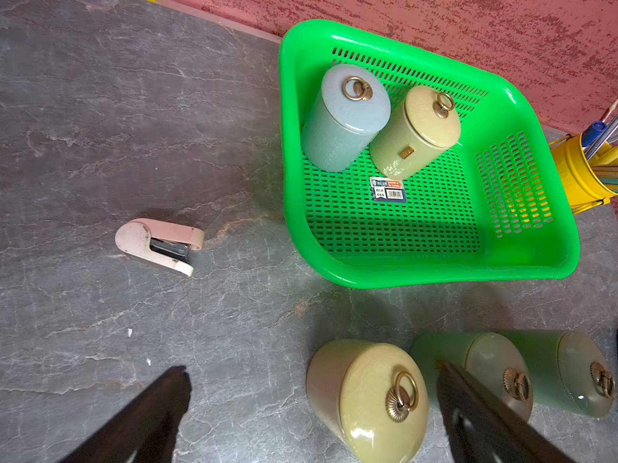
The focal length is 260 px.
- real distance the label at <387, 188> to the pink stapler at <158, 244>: 11.2 inches
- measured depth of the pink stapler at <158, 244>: 9.3 inches
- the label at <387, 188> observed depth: 14.3 inches
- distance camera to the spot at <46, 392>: 8.0 inches
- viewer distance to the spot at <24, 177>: 9.3 inches
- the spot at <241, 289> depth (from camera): 10.6 inches
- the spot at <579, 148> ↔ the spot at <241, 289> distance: 18.8 inches
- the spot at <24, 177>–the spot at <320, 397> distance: 12.6 inches
